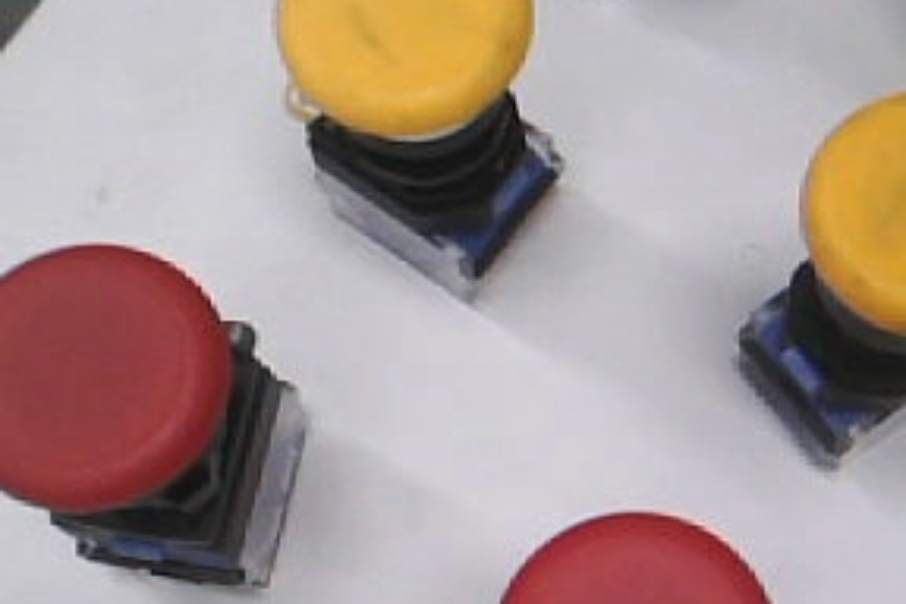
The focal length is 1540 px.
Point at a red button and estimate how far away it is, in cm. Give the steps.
Pixel: (89, 363)
Edge pixels: (89, 246), (89, 511)
Apparent span = 511 − 246 = 265 px
Actual span ≈ 3.7 cm
Depth = focal length × actual span ÷ apparent span = 1540 × 3.7 ÷ 265 = 21.5 cm
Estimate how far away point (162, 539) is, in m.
0.244
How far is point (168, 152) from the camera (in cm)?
30.1
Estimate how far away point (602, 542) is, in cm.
20.5
